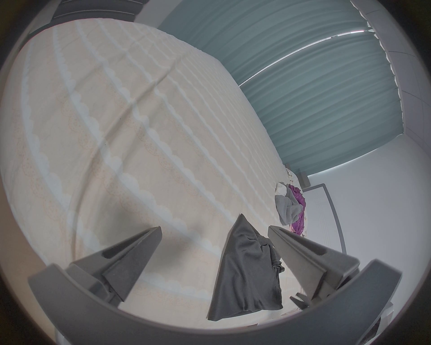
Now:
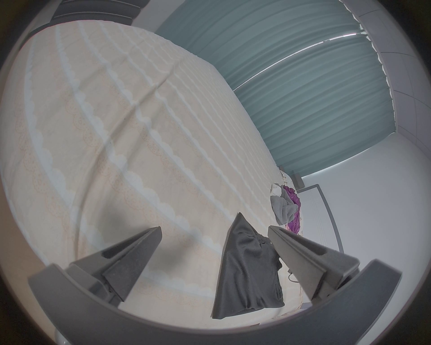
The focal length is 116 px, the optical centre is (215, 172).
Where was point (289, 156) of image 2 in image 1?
[295, 154]
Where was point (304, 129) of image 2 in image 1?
[311, 126]
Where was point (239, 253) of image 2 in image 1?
[238, 257]
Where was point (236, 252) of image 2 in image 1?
[235, 255]
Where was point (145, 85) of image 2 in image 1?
[144, 82]
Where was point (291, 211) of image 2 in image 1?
[295, 212]
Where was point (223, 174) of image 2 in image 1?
[226, 174]
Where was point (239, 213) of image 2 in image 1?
[241, 215]
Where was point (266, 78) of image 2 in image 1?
[273, 74]
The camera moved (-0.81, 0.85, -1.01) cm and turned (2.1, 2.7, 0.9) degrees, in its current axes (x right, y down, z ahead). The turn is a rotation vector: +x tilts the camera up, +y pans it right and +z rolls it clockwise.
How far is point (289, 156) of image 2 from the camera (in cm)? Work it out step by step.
Same point in image 1: (295, 154)
Lens distortion: too large to triangulate
Depth by eye ≈ 157.9 cm
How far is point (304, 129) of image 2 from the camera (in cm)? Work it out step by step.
Same point in image 1: (311, 126)
Lens distortion: too large to triangulate
Depth by eye ≈ 127.5 cm
